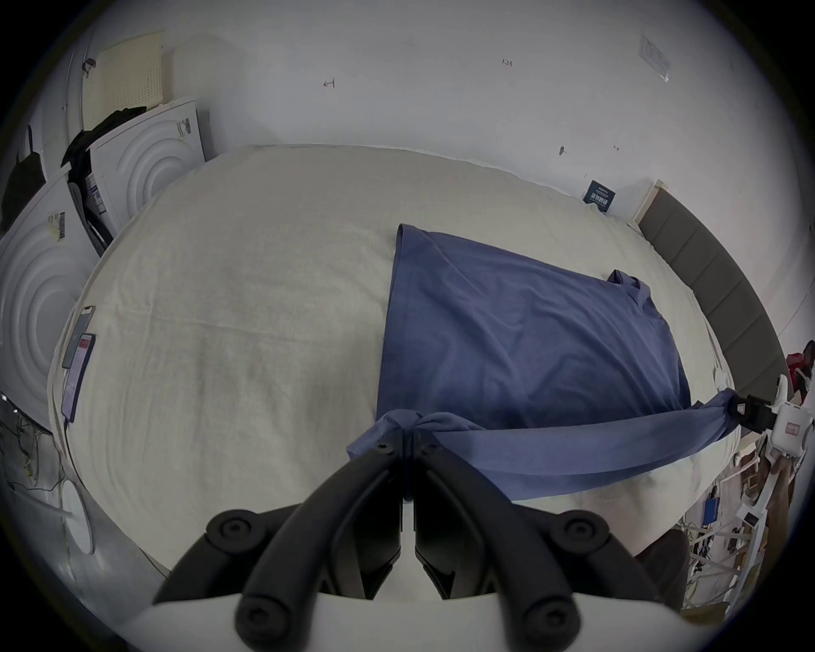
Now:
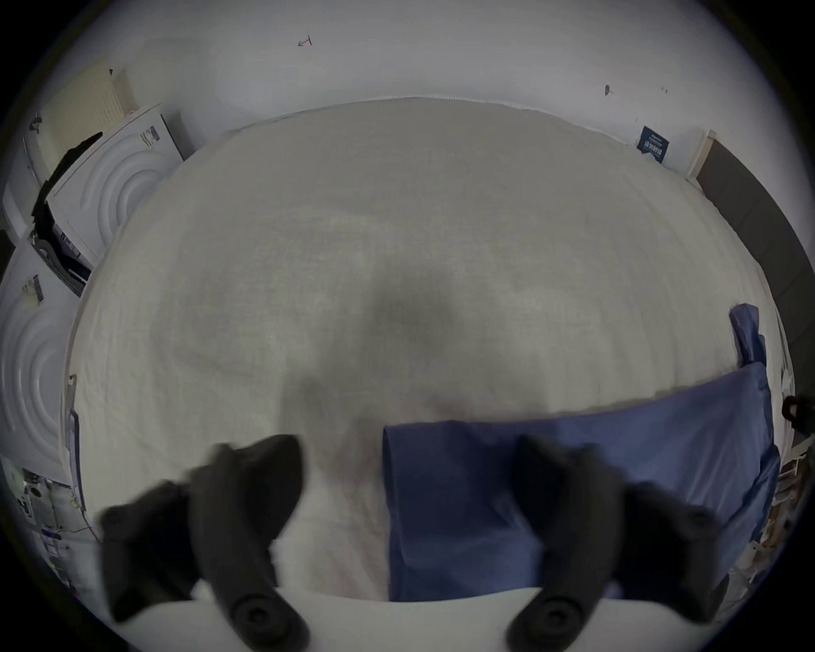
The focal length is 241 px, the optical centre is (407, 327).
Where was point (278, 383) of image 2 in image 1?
[318, 282]
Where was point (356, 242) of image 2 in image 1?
[360, 236]
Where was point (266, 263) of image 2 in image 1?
[312, 238]
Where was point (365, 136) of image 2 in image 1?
[367, 179]
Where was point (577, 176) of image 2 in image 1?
[495, 217]
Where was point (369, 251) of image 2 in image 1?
[366, 241]
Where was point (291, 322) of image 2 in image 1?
[327, 262]
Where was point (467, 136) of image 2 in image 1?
[431, 188]
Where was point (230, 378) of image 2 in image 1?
[290, 280]
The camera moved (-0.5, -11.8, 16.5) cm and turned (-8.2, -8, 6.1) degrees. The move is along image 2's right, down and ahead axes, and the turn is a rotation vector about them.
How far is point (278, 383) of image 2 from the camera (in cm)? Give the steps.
Same point in image 1: (318, 282)
Lens distortion: too large to triangulate
Estimated depth ≈ 12.2 cm
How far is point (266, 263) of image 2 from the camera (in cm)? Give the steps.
Same point in image 1: (312, 238)
Lens distortion: too large to triangulate
Estimated depth ≈ 16.3 cm
